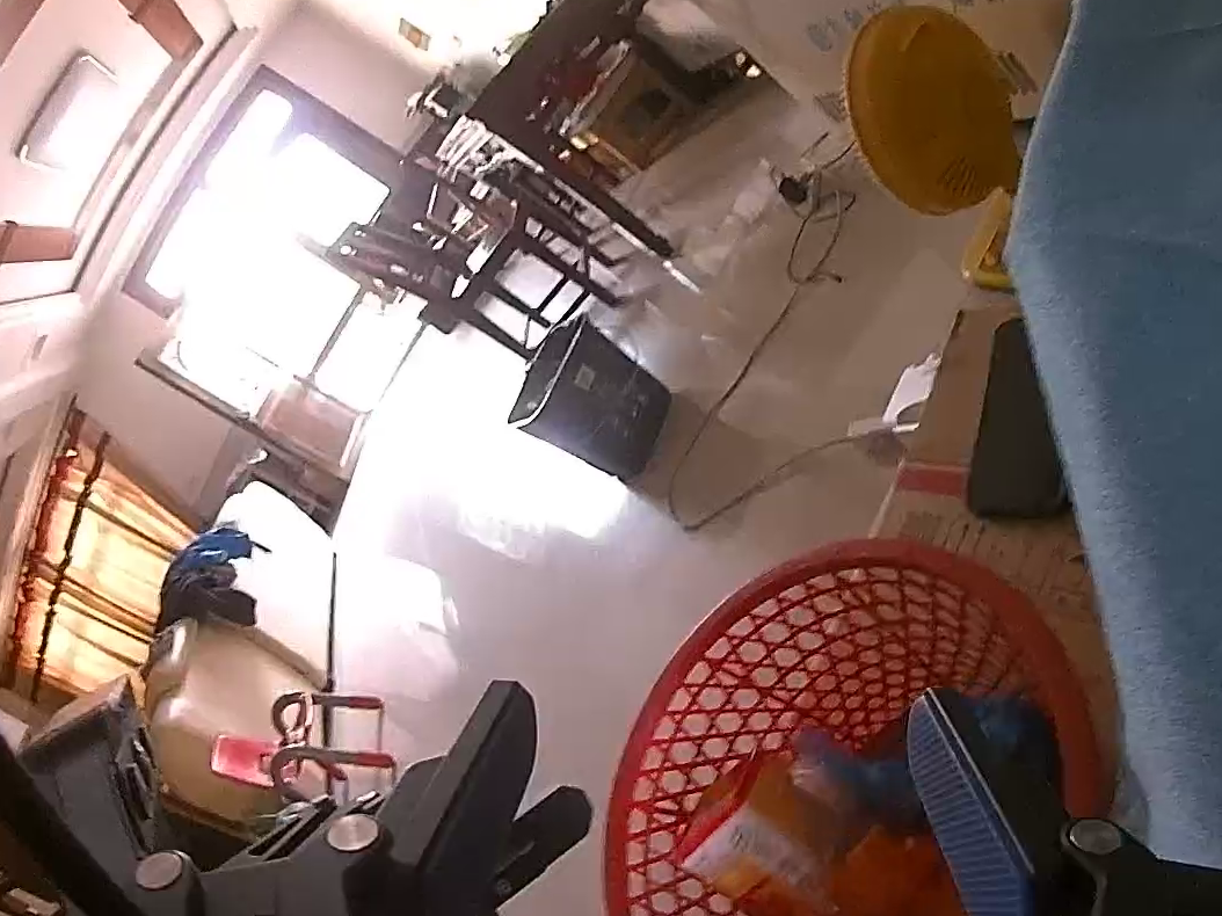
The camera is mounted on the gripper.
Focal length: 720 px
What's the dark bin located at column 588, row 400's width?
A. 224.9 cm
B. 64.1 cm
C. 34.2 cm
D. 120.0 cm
C. 34.2 cm
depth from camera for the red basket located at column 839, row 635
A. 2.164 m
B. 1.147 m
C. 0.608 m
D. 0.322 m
D. 0.322 m
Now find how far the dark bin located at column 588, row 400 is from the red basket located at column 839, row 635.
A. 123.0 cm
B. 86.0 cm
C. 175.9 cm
A. 123.0 cm
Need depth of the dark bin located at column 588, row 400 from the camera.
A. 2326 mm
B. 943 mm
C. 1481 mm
C. 1481 mm
